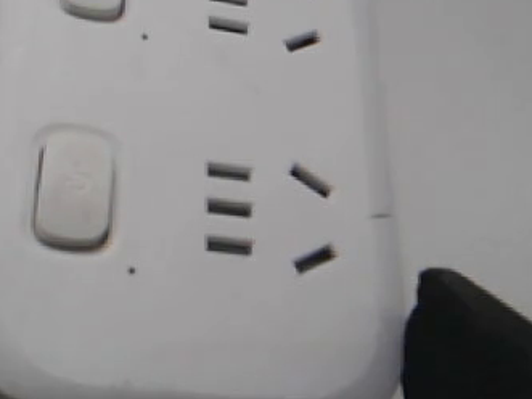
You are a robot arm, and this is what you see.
From the power strip near (179,330) to the end switch near (74,189) it is 2.7 centimetres.
The end switch near (74,189) is roughly 1.2 centimetres across.
The object referred to as the end switch near (74,189) is roughly 2.0 centimetres long.
